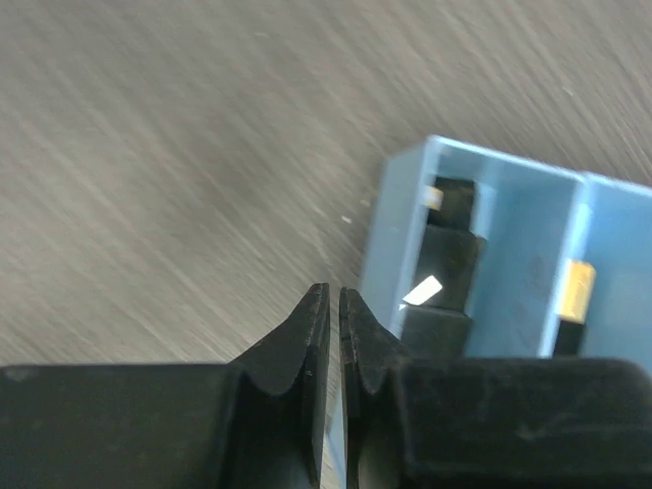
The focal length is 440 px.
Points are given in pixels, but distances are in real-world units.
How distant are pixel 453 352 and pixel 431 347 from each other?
1.4cm

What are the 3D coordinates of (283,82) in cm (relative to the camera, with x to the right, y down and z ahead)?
(-2.2, -8.4, 22.7)

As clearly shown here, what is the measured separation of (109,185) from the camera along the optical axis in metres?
0.214

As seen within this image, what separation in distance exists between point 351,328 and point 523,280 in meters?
0.141

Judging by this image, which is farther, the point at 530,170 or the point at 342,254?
the point at 342,254

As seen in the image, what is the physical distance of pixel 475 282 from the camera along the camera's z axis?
0.833 feet

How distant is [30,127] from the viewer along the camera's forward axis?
20.5cm

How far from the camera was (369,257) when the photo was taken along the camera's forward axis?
240 millimetres

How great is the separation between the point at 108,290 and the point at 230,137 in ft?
0.319

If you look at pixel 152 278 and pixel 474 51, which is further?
pixel 474 51

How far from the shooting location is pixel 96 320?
0.716 ft

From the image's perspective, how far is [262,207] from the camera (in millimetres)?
231

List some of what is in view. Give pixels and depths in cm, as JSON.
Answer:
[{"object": "orange-topped card", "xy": [578, 285], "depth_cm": 24.8}, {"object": "tray", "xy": [530, 219], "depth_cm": 21.7}]

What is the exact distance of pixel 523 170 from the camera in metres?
0.195

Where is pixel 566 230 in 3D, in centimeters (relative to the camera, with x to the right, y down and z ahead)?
(10.8, -0.6, 19.2)

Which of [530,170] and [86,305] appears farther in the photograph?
[86,305]

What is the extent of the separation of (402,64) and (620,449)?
9.46 inches

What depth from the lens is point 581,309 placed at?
251mm
